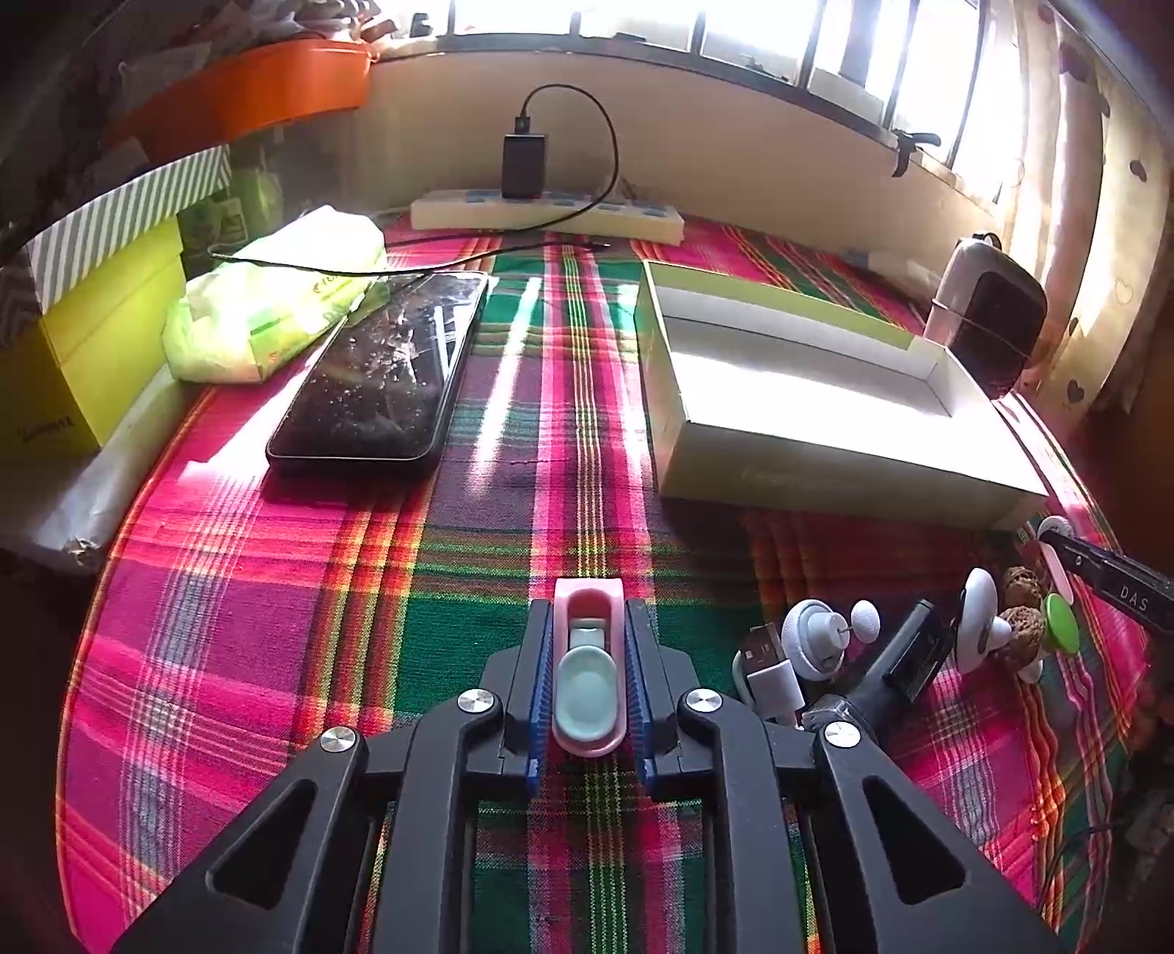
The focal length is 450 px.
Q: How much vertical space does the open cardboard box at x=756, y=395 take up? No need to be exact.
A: I'd say 38 millimetres.
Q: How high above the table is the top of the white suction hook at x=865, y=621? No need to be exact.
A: It reaches 30 millimetres.
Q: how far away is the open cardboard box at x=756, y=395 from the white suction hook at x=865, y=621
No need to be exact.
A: I'd say 140 millimetres.
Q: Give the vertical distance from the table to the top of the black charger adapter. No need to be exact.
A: It reaches 94 millimetres.
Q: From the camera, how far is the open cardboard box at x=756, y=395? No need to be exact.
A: 215 millimetres, roughly.
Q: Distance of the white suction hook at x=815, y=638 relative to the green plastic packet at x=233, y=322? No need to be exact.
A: Straight line: 271 millimetres.
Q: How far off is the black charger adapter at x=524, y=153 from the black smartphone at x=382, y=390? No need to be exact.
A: About 306 millimetres, straight-line.
